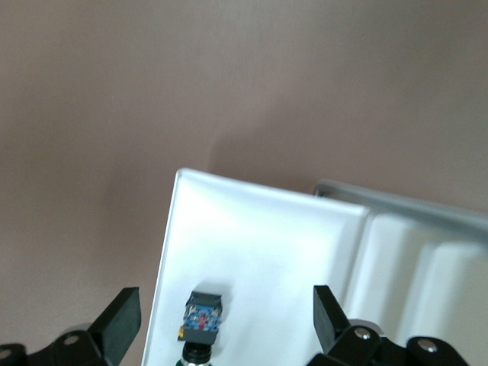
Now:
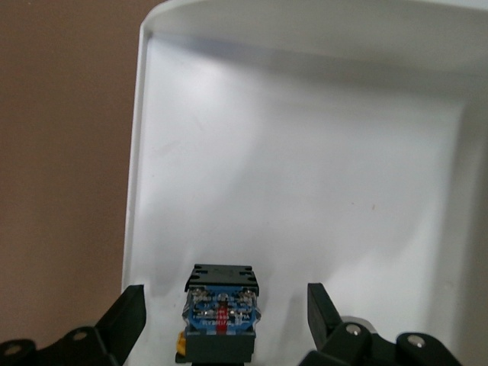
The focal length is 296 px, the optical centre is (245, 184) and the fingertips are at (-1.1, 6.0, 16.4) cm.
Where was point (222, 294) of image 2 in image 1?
[204, 309]
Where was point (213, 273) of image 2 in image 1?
[201, 297]
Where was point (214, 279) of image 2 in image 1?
[201, 301]
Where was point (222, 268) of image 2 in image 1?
[206, 295]
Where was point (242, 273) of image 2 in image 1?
[215, 299]
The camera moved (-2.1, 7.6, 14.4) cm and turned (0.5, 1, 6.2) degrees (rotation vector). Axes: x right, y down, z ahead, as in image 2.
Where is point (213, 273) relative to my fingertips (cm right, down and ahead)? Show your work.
Same point in image 1: (201, 297)
Lens distortion: small
With the camera's turn undone = (201, 297) rotated by (-0.5, -1, -6.2) degrees = (208, 305)
Disparity in y = 305 − 273 = 32 px
Pixels from centre = 305 − 184 = 121 px
Depth = (focal length × move down − pixels from centre × move ahead) ÷ disparity = (296 × 7.6 − 121 × 14.4) ÷ 32 = (2249.6 − 1742.4) ÷ 32 = 507.2 ÷ 32 = 15.8 cm
Right of the camera = (x − centre x) × depth ÷ focal length = (213 − 245) × 15.8 ÷ 296 = -1.7 cm
Down from the camera = (y − centre y) × depth ÷ focal length = (273 − 184) × 15.8 ÷ 296 = 4.8 cm
Offset = (right, down, depth) − fingertips = (-1.7, 4.8, 15.8) − (-1.1, 6.0, 16.4) = (-0.6, -1.2, -0.6) cm
Between the fingers? maybe
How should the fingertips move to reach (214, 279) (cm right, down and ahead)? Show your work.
Same point in image 1: (201, 301)
Lens distortion: small
With the camera's turn undone = (201, 301) rotated by (-0.5, -1, -6.2) degrees = (209, 309)
Disparity in y = 309 − 279 = 30 px
Pixels from centre = 309 − 184 = 125 px
Depth = (focal length × move down − pixels from centre × move ahead) ÷ disparity = (296 × 7.6 − 125 × 14.4) ÷ 30 = (2249.6 − 1800) ÷ 30 = 449.6 ÷ 30 = 15.0 cm
Right of the camera = (x − centre x) × depth ÷ focal length = (214 − 245) × 15.0 ÷ 296 = -1.6 cm
Down from the camera = (y − centre y) × depth ÷ focal length = (279 − 184) × 15.0 ÷ 296 = 4.8 cm
Offset = (right, down, depth) − fingertips = (-1.6, 4.8, 15.0) − (-1.1, 6.0, 16.4) = (-0.5, -1.2, -1.4) cm
Between the fingers? maybe
